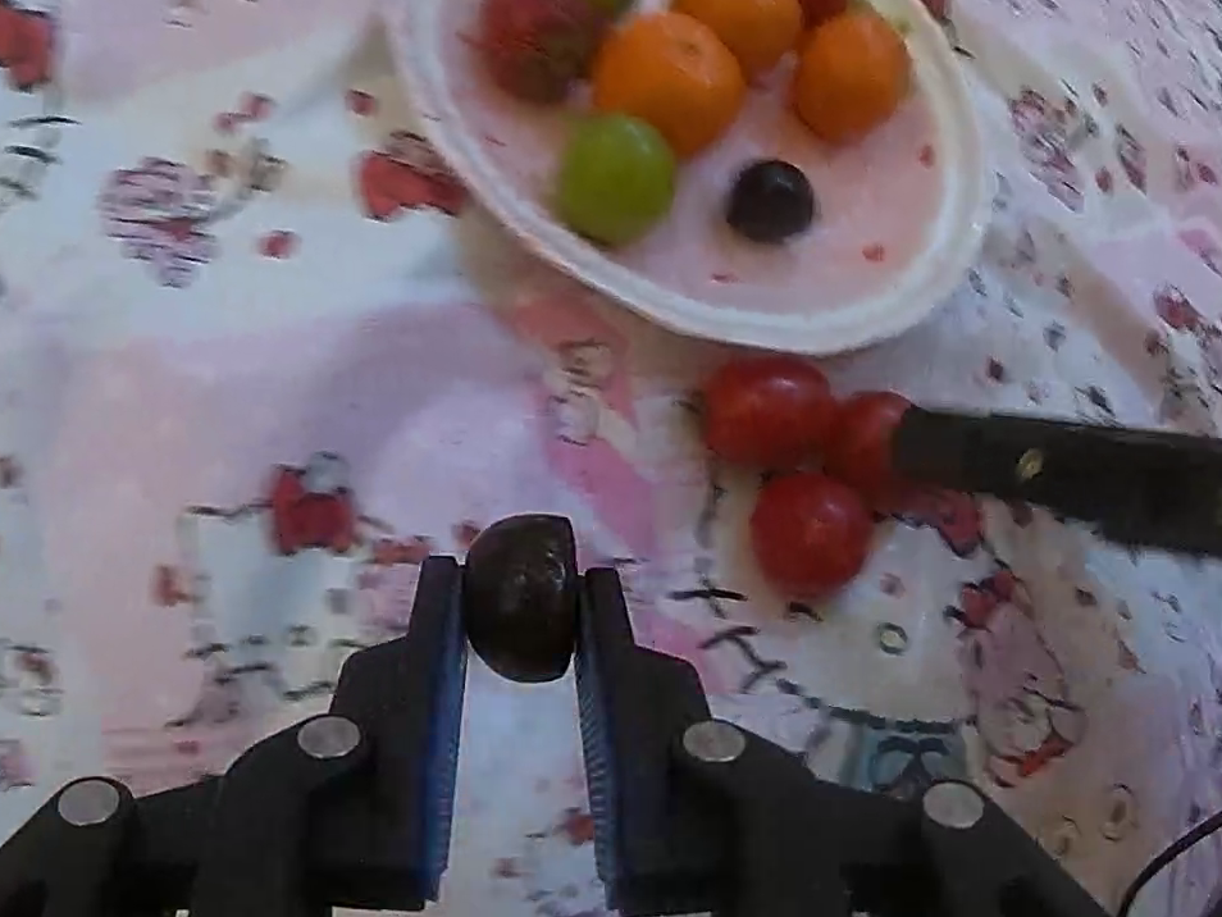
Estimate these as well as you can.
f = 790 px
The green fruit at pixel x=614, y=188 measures 0.03 m across.
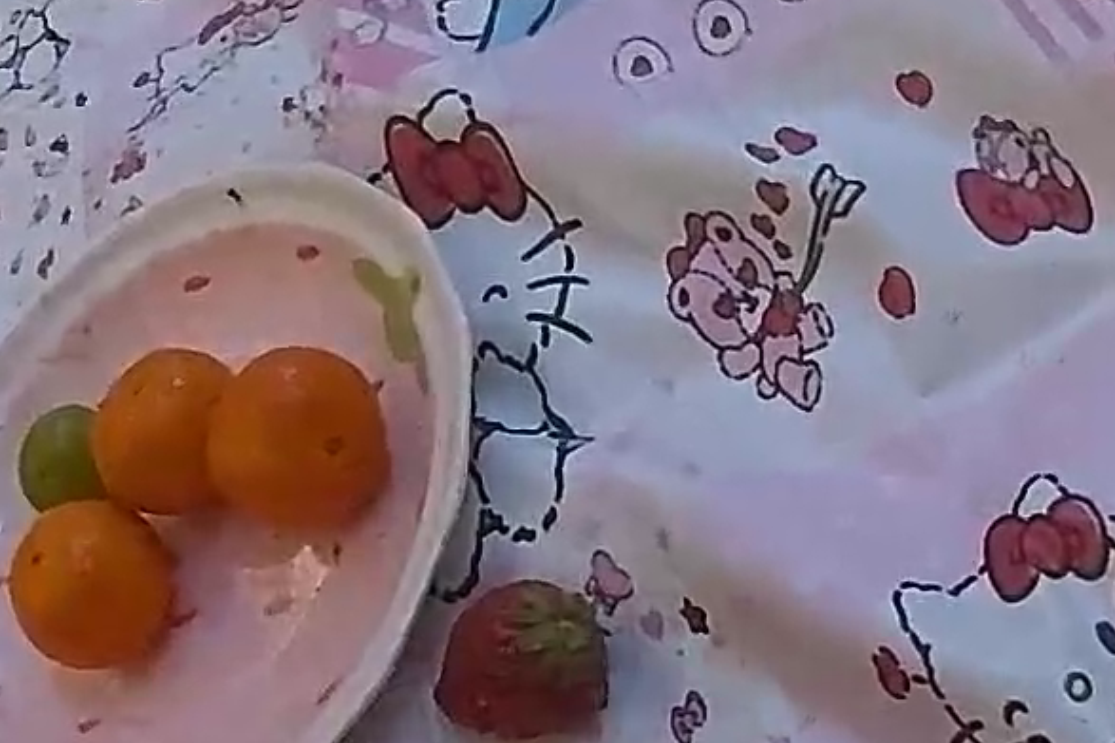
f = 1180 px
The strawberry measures 0.03 m across.
